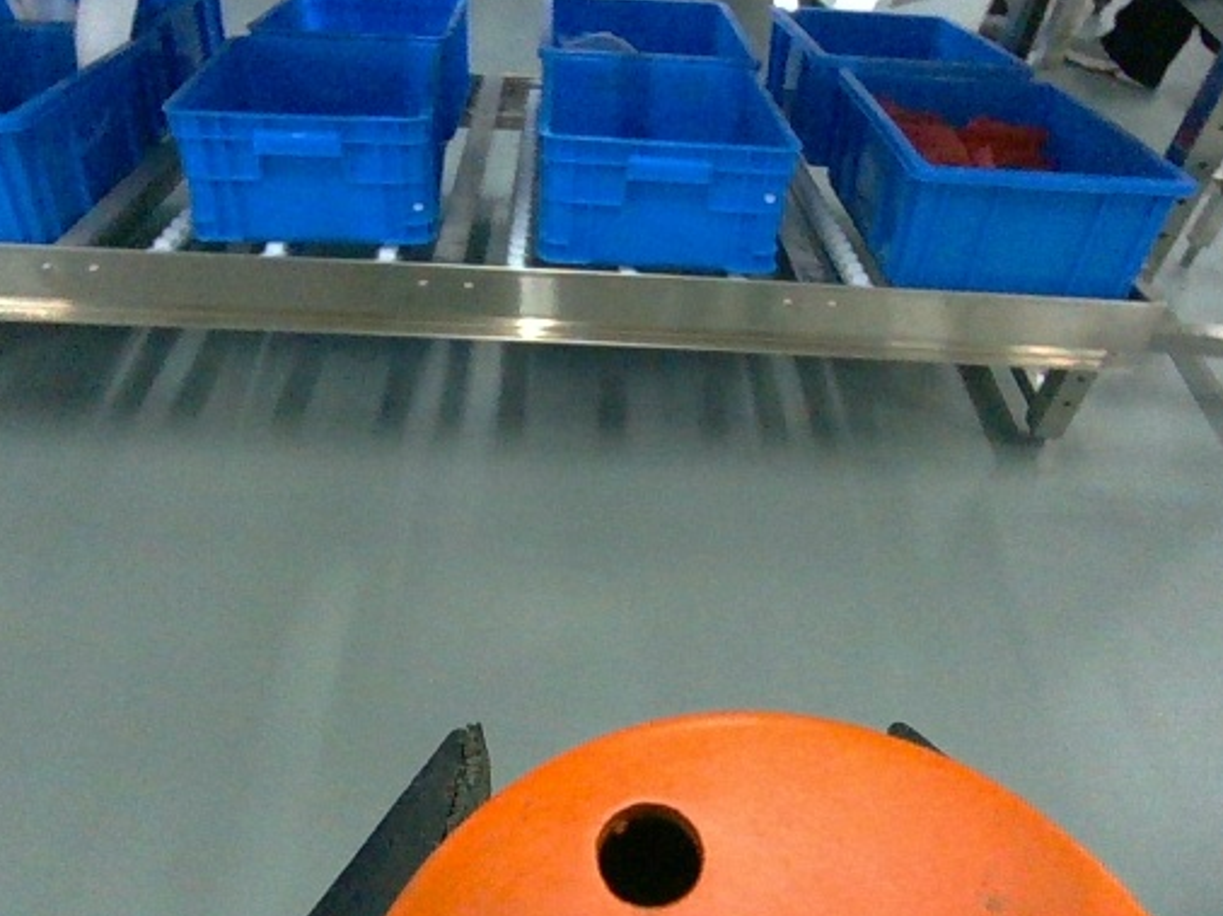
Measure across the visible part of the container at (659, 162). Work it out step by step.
True span ≈ 31.7 cm
Edges: (540, 156), (794, 170)
Apparent span = √((794 - 540)² + (170 - 156)²) = 254 px
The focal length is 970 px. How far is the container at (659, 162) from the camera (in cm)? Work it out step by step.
Distance from the camera = focal length · true span / apparent span = 970 · 31.7 / 254 = 121.1 cm
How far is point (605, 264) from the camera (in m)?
1.331
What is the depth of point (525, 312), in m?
1.258
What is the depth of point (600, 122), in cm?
154.7
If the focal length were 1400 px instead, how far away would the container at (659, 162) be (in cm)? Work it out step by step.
Distance from the camera = focal length · true span / apparent span = 1400 · 31.7 / 254 = 174.7 cm
